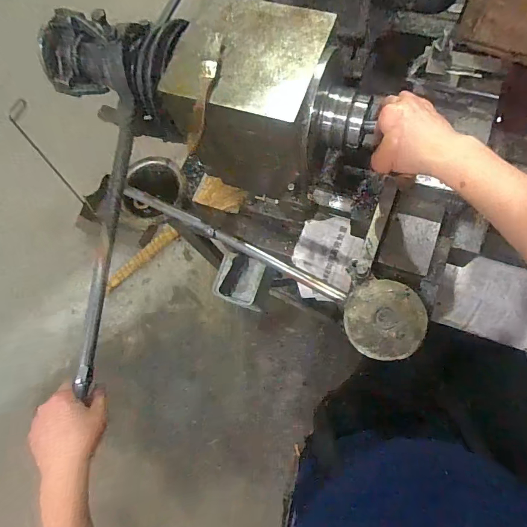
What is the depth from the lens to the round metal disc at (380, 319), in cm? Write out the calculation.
Edges: (343, 319), (428, 319)
Physical size across the view ≈ 10.7 cm
Apparent size = 428 − 343 = 85 px
Focal length ≈ 370 px
Depth = focal length × physical size / apparent size = 370 × 10.7 / 85 = 46.6 cm
